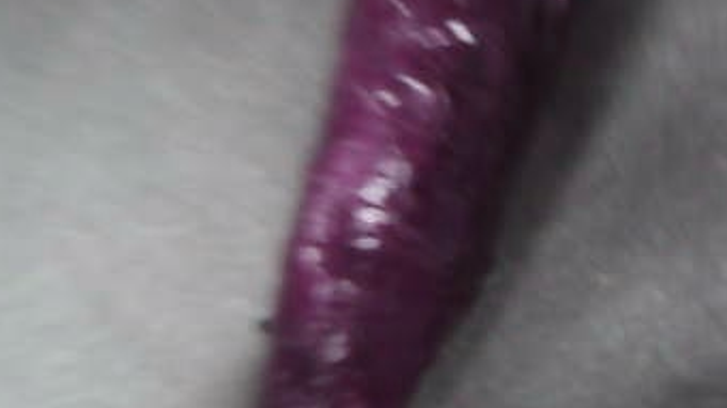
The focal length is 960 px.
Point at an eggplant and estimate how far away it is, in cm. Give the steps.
Location: (430, 135)
Opposite edges: (302, 190), (491, 234)
Apparent size = sqrt((491 - 302)^2 + (234 - 190)^2) = 194 px
Real size: about 3.3 cm
Depth = focal length * real size / apparent size = 960 * 3.3 / 194 = 16.3 cm
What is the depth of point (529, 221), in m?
0.18
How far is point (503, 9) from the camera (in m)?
0.15
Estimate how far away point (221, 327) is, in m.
0.20
